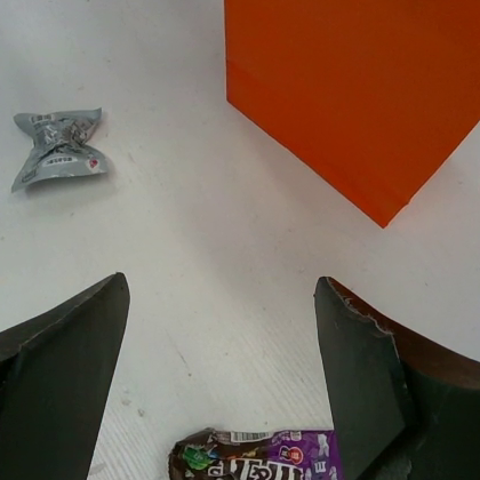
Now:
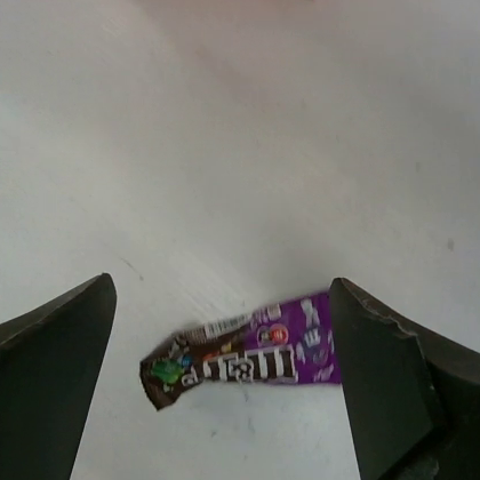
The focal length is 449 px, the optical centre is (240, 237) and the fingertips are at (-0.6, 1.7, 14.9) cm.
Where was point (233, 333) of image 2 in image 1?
[255, 444]
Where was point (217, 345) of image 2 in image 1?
[240, 450]
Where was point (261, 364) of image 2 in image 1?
[277, 475]
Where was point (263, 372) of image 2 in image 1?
out of view
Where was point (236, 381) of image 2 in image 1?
out of view
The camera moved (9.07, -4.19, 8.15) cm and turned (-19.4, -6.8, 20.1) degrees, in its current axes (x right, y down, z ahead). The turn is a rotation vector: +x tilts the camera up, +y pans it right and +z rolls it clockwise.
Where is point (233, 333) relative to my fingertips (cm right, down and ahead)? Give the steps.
In image 1: (255, 444)
Lens distortion: small
Corrected for the turn = (255, 444) rotated by (19.4, 6.8, -20.1) degrees = (345, 259)
Shift in x = 345 - 233 = 112 px
Pixels from centre = 345 - 240 = 105 px
Depth = (focal length × move right - pixels from centre × move ahead) / shift = (449 × 9.07 - 105 × 8.15) / 112 = (4072.43 - 855.75) / 112 = 3216.68 / 112 = 28.7 cm
Right of the camera = (x - centre x) × depth / focal length = (233 - 240) × 28.7 / 449 = -0.4 cm
Down from the camera = (y - centre y) × depth / focal length = (333 - 237) × 28.7 / 449 = 6.1 cm
From the fingertips = (right, down, depth) - fingertips = (-0.4, 6.1, 28.7) - (-0.6, 1.7, 14.9) = (0.2, 4.4, 13.8) cm
Is that point where the fingertips would close? no
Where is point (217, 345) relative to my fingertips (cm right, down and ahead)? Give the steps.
In image 1: (240, 450)
Lens distortion: small
Corrected for the turn = (240, 450) rotated by (19.4, 6.8, -20.1) degrees = (333, 268)
Shift in x = 333 - 217 = 116 px
Pixels from centre = 333 - 240 = 93 px
Depth = (focal length × move right - pixels from centre × move ahead) / shift = (449 × 9.07 - 93 × 8.15) / 116 = (4072.43 - 757.95) / 116 = 3314.48 / 116 = 28.6 cm
Right of the camera = (x - centre x) × depth / focal length = (217 - 240) × 28.6 / 449 = -1.5 cm
Down from the camera = (y - centre y) × depth / focal length = (345 - 237) × 28.6 / 449 = 6.9 cm
From the fingertips = (right, down, depth) - fingertips = (-1.5, 6.9, 28.6) - (-0.6, 1.7, 14.9) = (-0.9, 5.2, 13.7) cm
Is that point where the fingertips would close? no
